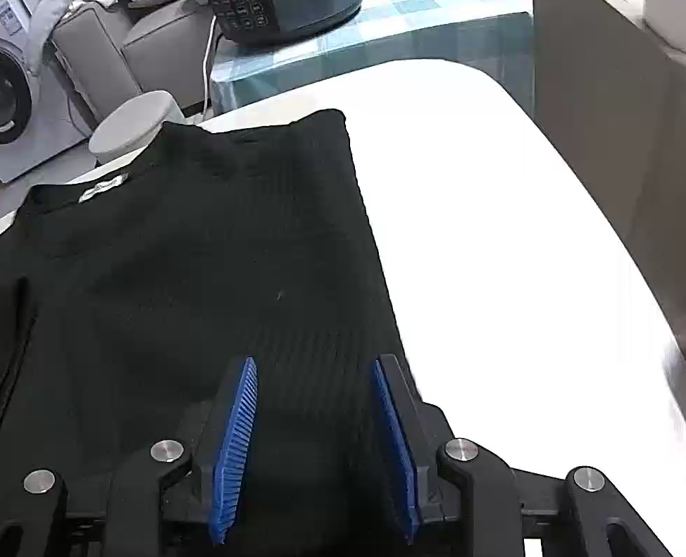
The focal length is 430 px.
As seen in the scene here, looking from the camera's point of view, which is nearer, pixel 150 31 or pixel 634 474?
pixel 634 474

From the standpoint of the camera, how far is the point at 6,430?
0.659ft

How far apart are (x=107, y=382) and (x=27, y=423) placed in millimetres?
69

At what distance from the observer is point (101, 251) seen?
0.293 metres

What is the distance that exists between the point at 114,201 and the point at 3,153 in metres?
2.094

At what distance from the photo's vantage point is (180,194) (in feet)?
1.011

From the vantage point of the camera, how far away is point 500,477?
71 millimetres

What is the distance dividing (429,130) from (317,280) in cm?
15.2

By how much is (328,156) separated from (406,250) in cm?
7.3

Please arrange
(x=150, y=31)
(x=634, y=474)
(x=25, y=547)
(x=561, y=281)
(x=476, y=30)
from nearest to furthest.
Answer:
(x=25, y=547)
(x=634, y=474)
(x=561, y=281)
(x=476, y=30)
(x=150, y=31)

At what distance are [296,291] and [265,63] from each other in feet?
2.000

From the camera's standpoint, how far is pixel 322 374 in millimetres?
185

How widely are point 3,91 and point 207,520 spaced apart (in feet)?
7.280

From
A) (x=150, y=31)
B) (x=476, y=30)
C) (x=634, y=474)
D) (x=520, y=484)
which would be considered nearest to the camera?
(x=520, y=484)

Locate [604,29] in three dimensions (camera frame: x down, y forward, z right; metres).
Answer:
(-0.247, 0.330, 0.275)

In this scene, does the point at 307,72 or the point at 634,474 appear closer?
the point at 634,474

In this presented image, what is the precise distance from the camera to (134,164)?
377 millimetres

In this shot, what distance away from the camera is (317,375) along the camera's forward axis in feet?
0.609

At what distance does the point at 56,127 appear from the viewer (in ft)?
5.407

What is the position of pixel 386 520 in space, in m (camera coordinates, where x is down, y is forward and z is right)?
(0.088, 0.140, 0.017)

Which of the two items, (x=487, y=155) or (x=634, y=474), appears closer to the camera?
(x=634, y=474)

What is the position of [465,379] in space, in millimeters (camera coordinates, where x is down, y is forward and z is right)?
(45, 185, 55)

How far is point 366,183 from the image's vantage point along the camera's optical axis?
0.906ft
